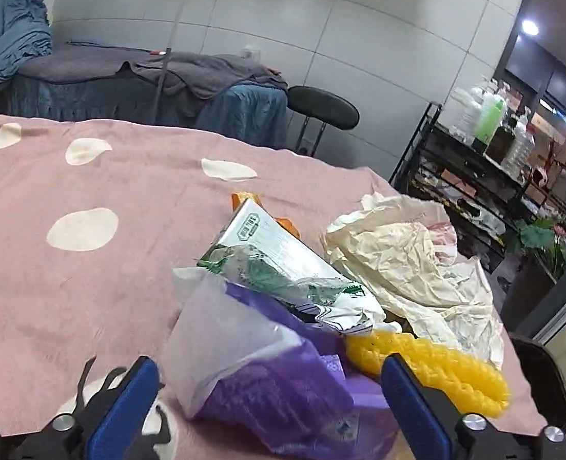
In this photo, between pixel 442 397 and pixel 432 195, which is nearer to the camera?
pixel 442 397

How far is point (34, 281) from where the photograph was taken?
0.180 metres

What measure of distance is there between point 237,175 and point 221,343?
0.266 m

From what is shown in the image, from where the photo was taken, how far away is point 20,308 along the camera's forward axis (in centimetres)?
15.7

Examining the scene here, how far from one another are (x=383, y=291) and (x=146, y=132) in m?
0.384

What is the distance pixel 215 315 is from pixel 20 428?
130 mm

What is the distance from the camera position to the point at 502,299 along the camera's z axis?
219.3cm

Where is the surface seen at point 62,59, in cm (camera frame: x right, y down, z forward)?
(-97.0, -82.0, 101.4)

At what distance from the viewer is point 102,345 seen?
157mm

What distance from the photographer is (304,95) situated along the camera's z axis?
1.265 meters

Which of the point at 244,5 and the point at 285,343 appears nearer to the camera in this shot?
the point at 285,343

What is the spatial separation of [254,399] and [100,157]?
0.361 metres

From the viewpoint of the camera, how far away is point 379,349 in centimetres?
14.7

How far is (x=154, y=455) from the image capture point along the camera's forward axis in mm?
109

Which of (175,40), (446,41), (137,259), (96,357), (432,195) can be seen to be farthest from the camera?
(175,40)

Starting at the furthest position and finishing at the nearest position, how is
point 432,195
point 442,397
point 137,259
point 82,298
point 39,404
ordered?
point 432,195, point 137,259, point 82,298, point 39,404, point 442,397

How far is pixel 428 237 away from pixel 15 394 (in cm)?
31.6

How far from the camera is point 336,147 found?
1.415 metres

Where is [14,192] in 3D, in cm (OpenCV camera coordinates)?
(-30.5, -5.7, 26.3)

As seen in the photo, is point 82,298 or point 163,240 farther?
point 163,240

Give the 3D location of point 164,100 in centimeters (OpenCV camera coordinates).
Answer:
(-33.4, -38.4, 81.4)

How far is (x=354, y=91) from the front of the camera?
4.199 feet

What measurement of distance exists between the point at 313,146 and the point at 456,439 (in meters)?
1.394
